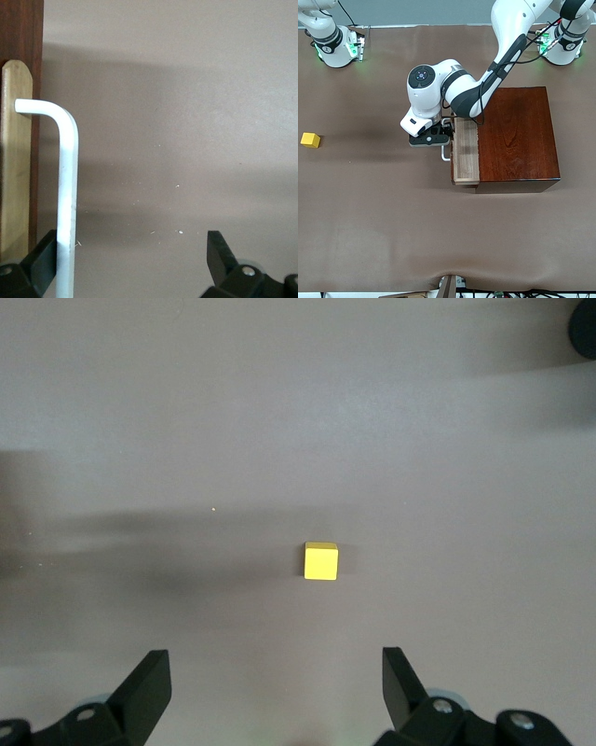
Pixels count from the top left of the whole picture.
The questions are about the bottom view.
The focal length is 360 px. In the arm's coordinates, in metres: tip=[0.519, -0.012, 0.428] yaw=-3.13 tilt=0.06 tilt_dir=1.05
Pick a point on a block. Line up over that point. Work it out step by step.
Block: pixel (321, 561)
Going straight down, the gripper lands at: (299, 516)
Offset right in the picture ≈ 0.035 m
Offset up in the picture ≈ -0.062 m
Picture right, in the arm's axes = (cos(yaw), sin(yaw)) = (cos(-3.13), sin(-3.13)) = (-1.000, -0.012)
Picture up, in the arm's axes = (-sin(yaw), cos(yaw)) = (0.012, -1.000)
Move = offset right × picture right + offset up × picture up = 0.035 × (-1.000, -0.012) + (-0.062) × (0.012, -1.000) = (-0.036, 0.062) m
New position = tip + move = (0.519, -0.012) + (-0.036, 0.062) = (0.483, 0.050) m
Length of the move = √((-0.036)² + 0.062²) = 0.072 m
Lined up before the move (within 0.02 m)? 0.072 ≥ 0.02, so no
